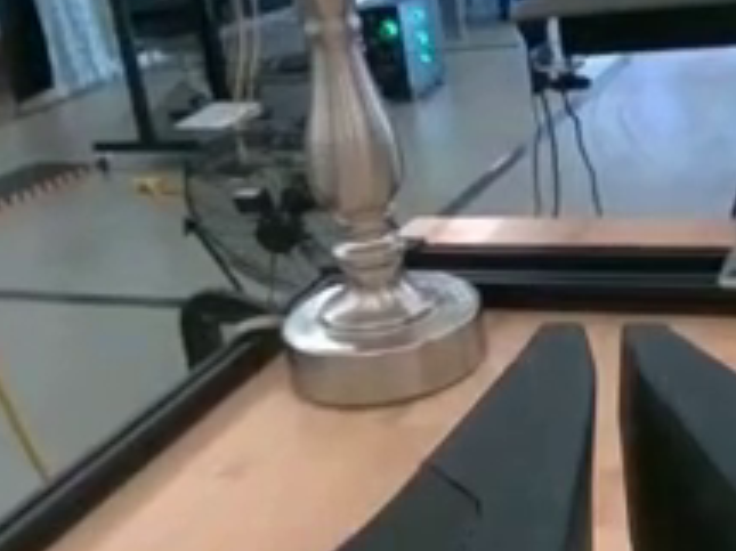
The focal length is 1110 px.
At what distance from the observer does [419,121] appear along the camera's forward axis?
481.4 cm

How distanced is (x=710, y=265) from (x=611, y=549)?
314 mm

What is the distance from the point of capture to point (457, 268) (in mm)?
834

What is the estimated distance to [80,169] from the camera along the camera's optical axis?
5.439 m

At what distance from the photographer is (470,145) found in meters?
4.295

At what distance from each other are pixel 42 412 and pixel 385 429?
250.7 centimetres

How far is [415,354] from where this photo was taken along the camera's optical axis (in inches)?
26.76

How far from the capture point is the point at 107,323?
138.34 inches

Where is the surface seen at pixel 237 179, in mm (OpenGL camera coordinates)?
(-388, 301, -3458)

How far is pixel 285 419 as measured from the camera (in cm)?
68.5

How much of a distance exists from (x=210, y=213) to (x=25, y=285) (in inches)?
38.38

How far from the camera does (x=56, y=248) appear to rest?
434.1 centimetres

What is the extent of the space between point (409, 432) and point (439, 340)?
0.225 ft

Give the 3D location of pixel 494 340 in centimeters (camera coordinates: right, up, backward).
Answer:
(8.6, -4.2, -73.8)

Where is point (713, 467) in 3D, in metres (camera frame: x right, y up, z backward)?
(0.023, -0.013, -0.074)

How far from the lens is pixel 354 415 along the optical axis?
67.4cm
